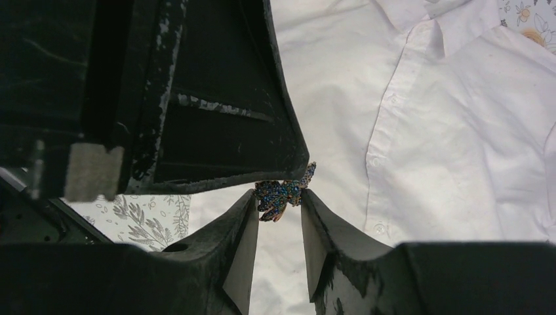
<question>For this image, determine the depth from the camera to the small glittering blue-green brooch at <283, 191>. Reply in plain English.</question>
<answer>The image puts the small glittering blue-green brooch at <283, 191> at a depth of 139 millimetres.</answer>
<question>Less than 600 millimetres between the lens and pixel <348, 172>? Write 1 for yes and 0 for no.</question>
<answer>1</answer>
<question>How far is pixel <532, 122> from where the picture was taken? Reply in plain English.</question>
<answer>The distance between the lens and pixel <532, 122> is 354 millimetres.</answer>
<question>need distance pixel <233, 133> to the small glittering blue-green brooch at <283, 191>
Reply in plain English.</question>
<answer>The distance separating pixel <233, 133> and the small glittering blue-green brooch at <283, 191> is roughly 55 millimetres.</answer>
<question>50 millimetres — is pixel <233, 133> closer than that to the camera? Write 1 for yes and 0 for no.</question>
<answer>0</answer>
